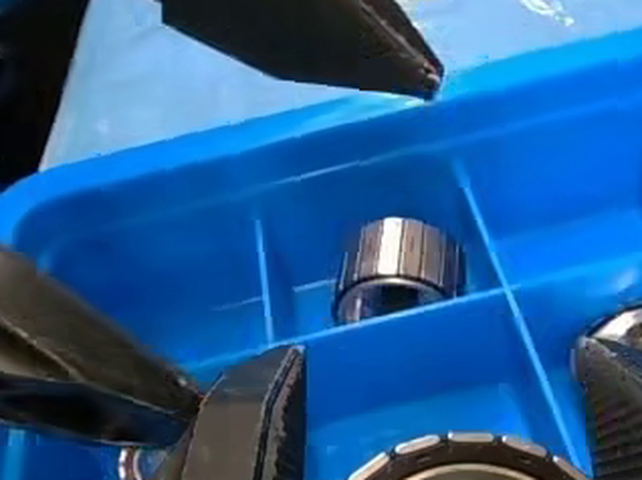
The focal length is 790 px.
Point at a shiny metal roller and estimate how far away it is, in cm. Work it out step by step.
Position in the image: (402, 265)
Endpoints: (339, 277), (461, 248)
Size in pixels = sqrt((461 - 339)^2 + (277 - 248)^2) = 125 px
Physical size ≈ 3.2 cm
Depth = focal length * physical size / size in pixels = 790 * 3.2 / 125 = 20.2 cm
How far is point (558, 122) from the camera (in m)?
0.20
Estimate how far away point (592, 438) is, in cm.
10.3
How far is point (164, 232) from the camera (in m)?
0.20
